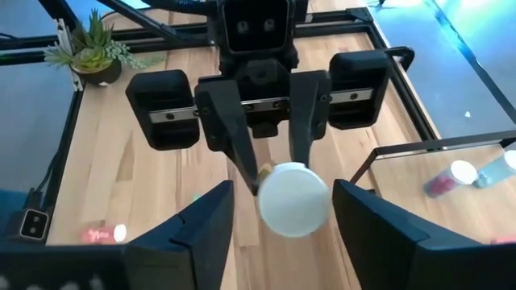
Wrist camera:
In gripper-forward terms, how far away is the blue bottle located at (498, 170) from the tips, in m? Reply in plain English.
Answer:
Close to 0.182 m.
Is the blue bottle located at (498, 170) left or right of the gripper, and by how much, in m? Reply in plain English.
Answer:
It comes to 0.268 m to the right.
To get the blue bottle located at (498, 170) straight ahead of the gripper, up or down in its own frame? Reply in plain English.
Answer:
Go down.
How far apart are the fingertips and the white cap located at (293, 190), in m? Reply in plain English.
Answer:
Distance is 0.014 m.
